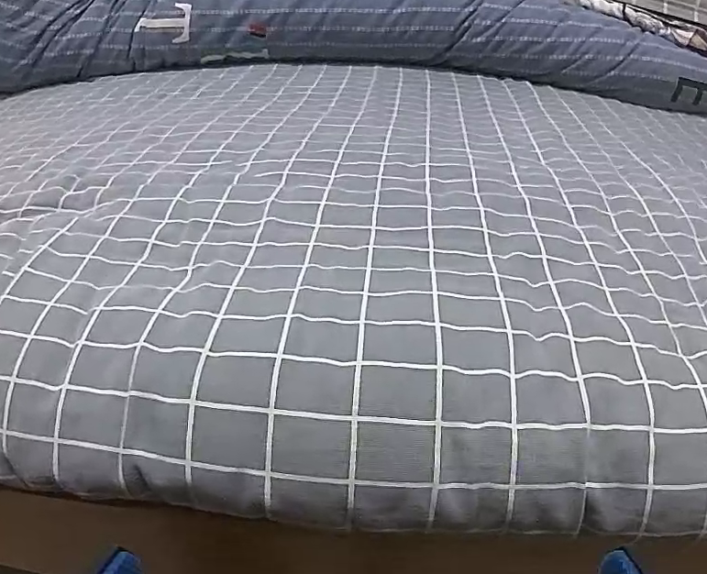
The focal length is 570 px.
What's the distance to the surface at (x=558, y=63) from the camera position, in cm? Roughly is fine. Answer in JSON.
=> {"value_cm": 100}
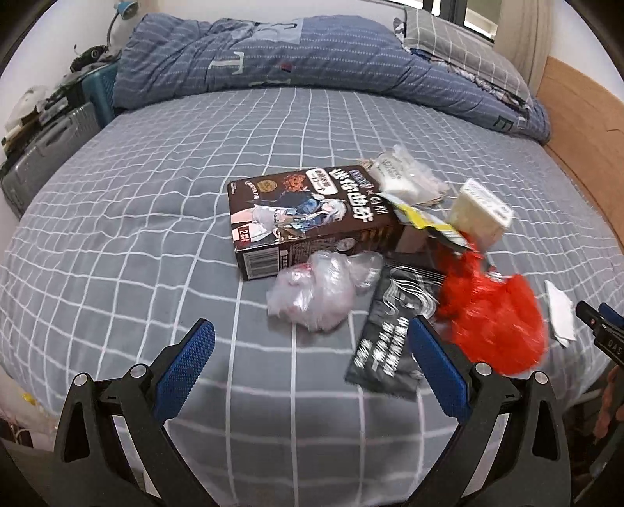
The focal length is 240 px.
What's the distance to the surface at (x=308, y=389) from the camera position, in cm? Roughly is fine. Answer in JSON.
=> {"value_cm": 15}
